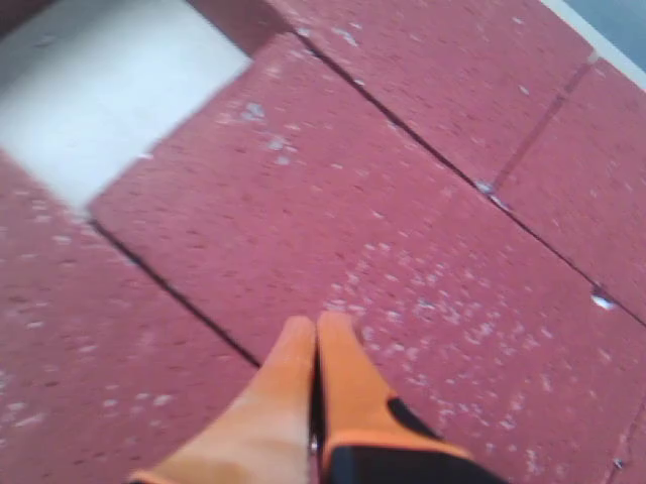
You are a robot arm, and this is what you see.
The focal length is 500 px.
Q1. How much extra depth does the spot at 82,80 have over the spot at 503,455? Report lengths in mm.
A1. 56 millimetres

